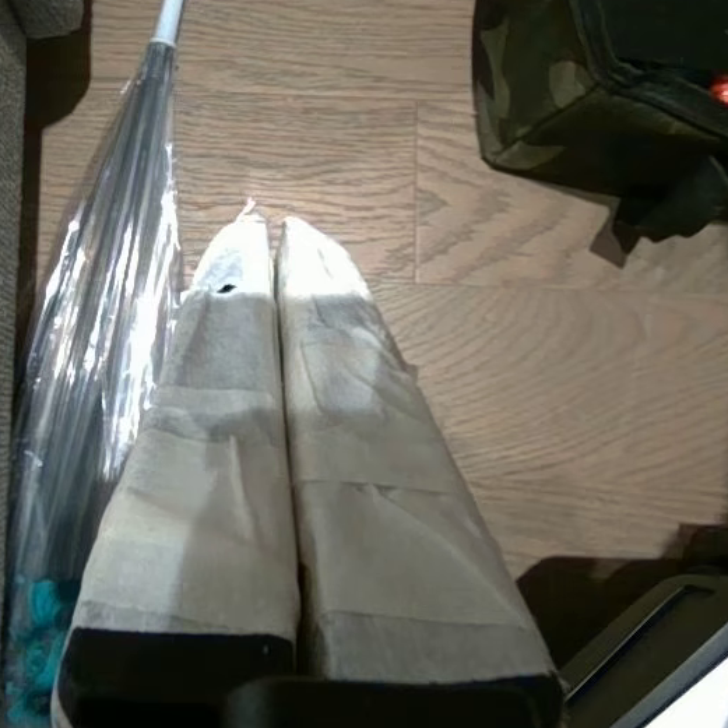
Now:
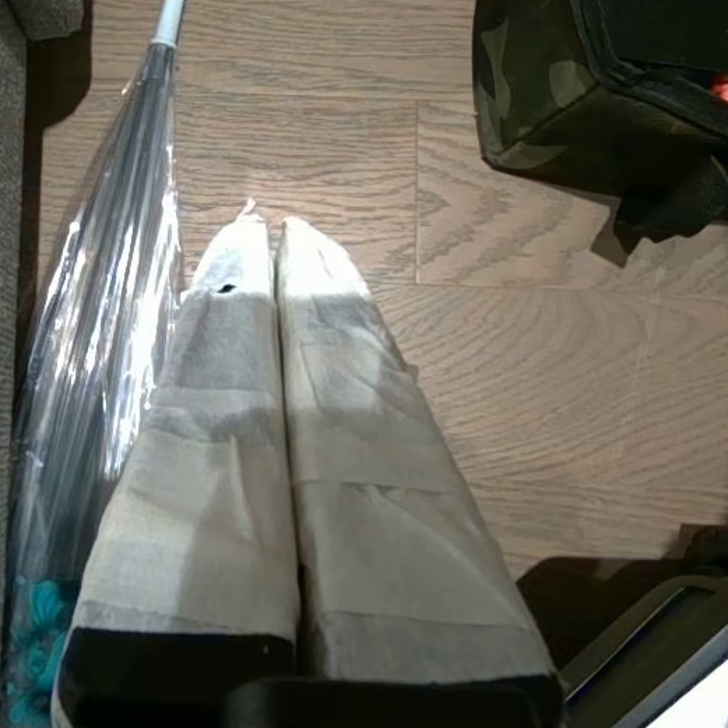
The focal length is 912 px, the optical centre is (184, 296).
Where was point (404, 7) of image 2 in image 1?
[403, 7]
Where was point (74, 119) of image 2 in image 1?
[74, 118]
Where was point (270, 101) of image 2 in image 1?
[269, 100]
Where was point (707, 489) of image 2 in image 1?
[705, 489]
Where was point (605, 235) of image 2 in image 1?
[604, 235]
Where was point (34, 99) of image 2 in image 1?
[33, 98]
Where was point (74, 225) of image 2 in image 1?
[74, 224]
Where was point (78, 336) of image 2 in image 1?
[78, 334]
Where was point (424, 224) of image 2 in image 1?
[423, 223]
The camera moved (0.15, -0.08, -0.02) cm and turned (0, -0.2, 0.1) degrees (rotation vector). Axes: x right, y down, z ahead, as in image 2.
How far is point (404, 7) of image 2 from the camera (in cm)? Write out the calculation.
Match in image 1: (403, 7)
Lens distortion: small
Corrected for the turn = (403, 7) rotated by (0, 0.2, -0.1) degrees = (406, 6)
Parallax in x = 406 - 404 = 2 px, too small to triangulate
Estimated depth ~ 65.7 cm
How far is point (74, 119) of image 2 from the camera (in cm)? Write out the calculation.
Match in image 1: (74, 118)
Lens distortion: small
Corrected for the turn = (74, 118) rotated by (0, 0.2, -0.1) degrees = (77, 118)
Parallax in x = 77 - 74 = 3 px, too small to triangulate
Estimated depth ~ 65.6 cm
